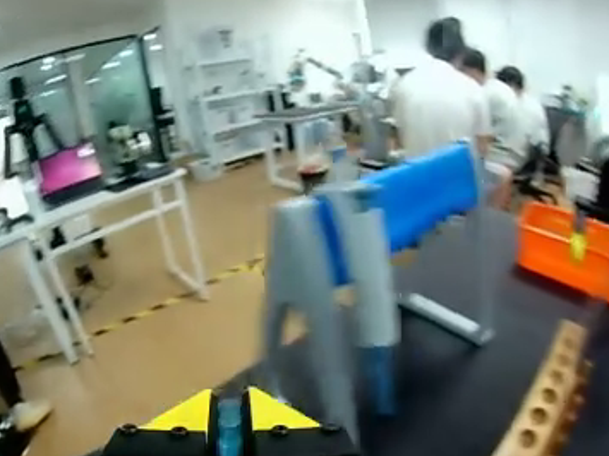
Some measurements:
Prompt: Report the depth value at pixel (100, 323). Answer in m. Just the number.
Response: 1.79

Prompt: Which has more distance from the camera: pixel (16, 19) or pixel (355, 143)?
Response: pixel (355, 143)

Prompt: Which of pixel (220, 134) and pixel (309, 369) is at the front, depth-wise?
Response: pixel (309, 369)

Prompt: How far apart, point to point, are pixel (100, 323) and pixel (220, 134) in m? Just the number.
Response: 3.20

Prompt: How far from the camera would you say pixel (388, 162) is in m? Just the number.
Response: 2.95

Prompt: Check whether the distance from the camera to pixel (429, 427) is below 0.18 meters.
Response: No.

Prompt: How far is pixel (16, 19) to pixel (355, 143) in m? Just the number.
Response: 4.75

Prompt: What's the as-the-crow-flies distance from pixel (429, 427) to pixel (388, 162) in m? Just the number.
Response: 2.76

